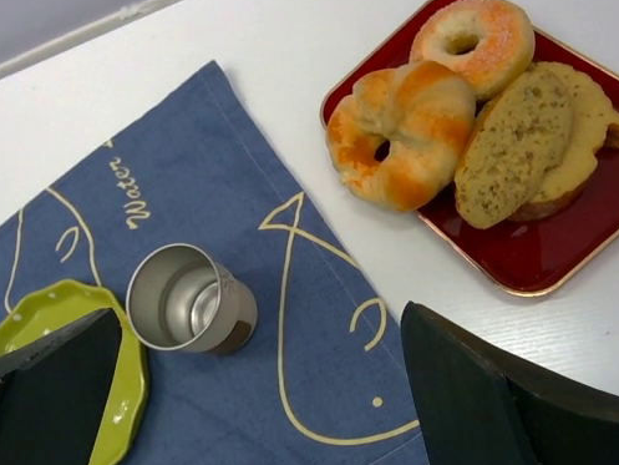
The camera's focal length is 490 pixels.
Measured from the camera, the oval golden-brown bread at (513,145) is 33.8 cm away.
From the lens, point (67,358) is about 10.9 cm away.
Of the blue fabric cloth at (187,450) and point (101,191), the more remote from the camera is point (101,191).
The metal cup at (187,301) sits 39.4 cm from the camera.
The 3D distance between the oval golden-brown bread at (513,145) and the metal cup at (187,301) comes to 26.7 cm.
